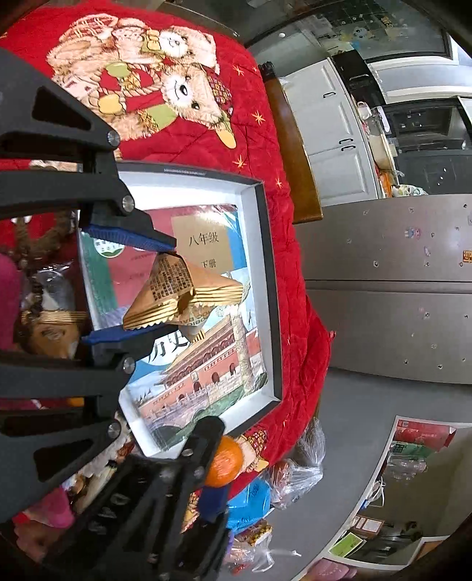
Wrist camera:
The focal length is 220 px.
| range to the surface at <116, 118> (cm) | 16.2 |
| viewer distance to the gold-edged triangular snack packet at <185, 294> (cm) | 9.7 |
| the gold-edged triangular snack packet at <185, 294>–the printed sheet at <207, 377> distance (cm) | 18.2 |
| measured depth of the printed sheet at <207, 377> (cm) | 24.5 |
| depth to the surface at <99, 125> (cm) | 5.3 |
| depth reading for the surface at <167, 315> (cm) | 9.4 |
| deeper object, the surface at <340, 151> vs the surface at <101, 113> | surface at <340, 151> |
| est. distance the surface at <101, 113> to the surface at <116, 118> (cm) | 1.9 |
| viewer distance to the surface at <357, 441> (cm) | 62.6 |
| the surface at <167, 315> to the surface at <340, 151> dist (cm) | 164.2 |
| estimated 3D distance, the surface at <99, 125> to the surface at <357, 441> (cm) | 105.8 |
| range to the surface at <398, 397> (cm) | 76.2 |
